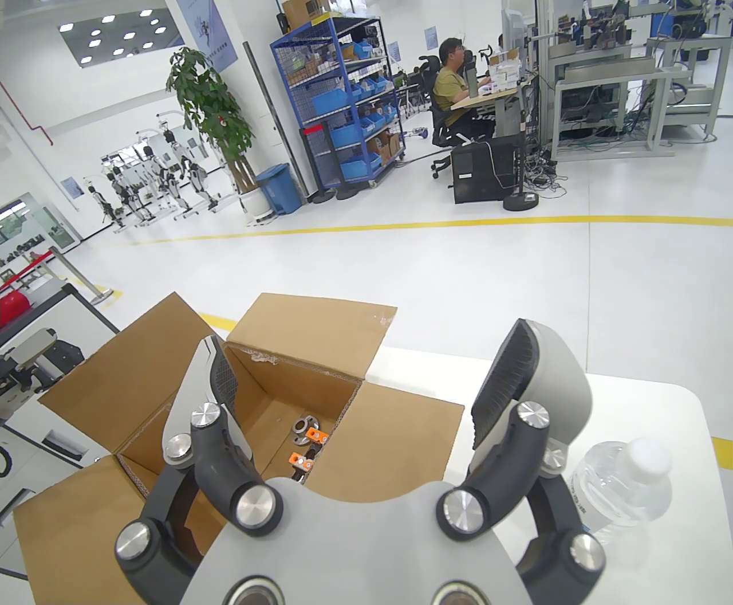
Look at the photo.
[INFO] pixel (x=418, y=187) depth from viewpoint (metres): 3.1
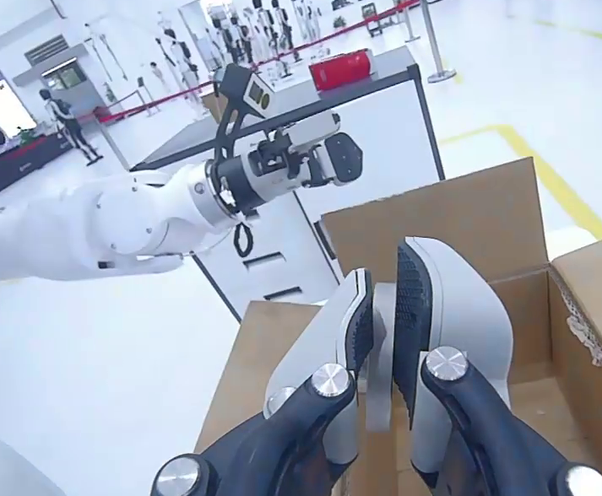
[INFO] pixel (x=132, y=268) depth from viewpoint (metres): 0.5
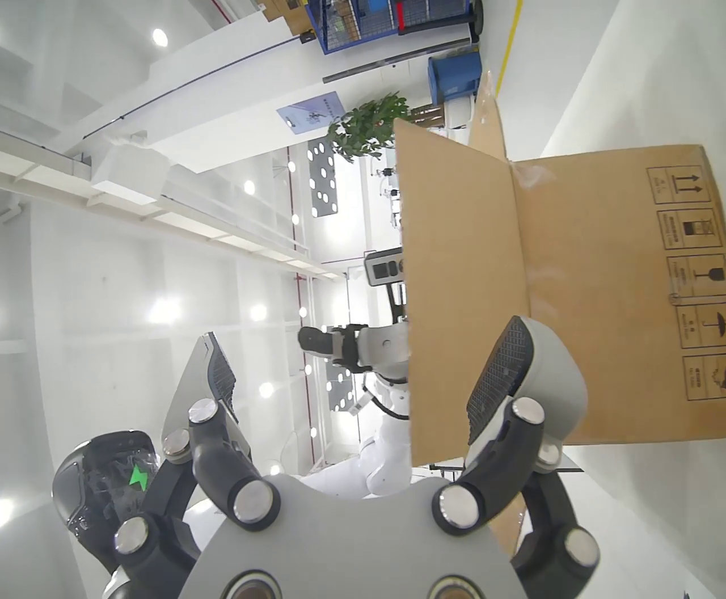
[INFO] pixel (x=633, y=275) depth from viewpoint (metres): 0.2
